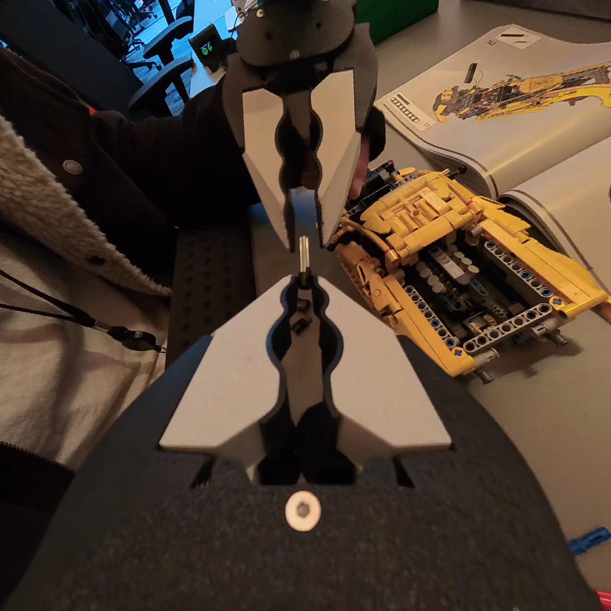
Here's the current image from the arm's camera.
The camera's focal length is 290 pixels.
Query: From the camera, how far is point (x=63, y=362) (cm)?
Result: Point (x=63, y=362) has a depth from the camera of 26.8cm.
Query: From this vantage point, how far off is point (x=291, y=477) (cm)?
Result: Looking through the camera, point (x=291, y=477) is about 22.1cm away.
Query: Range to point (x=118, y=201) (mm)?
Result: Point (x=118, y=201) sits 334mm from the camera.
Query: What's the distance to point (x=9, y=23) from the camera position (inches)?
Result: From the lens, point (x=9, y=23) is about 31.6in away.
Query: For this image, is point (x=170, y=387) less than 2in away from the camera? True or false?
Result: false
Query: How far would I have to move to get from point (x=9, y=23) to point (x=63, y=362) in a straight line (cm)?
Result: The 3D distance between point (x=9, y=23) and point (x=63, y=362) comes to 112.5cm.
